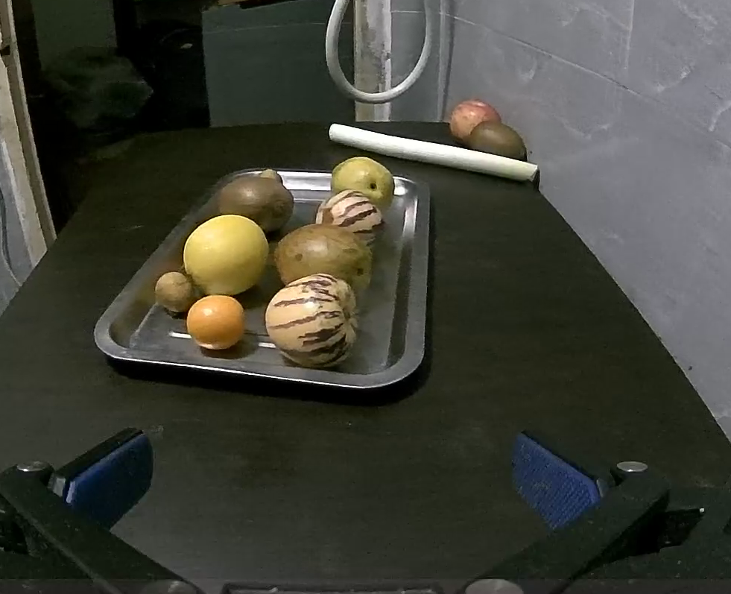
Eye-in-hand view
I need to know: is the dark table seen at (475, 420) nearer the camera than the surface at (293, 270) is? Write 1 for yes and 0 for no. 1
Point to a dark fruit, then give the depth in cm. (498, 138), 58.2 cm
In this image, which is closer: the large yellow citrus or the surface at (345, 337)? the surface at (345, 337)
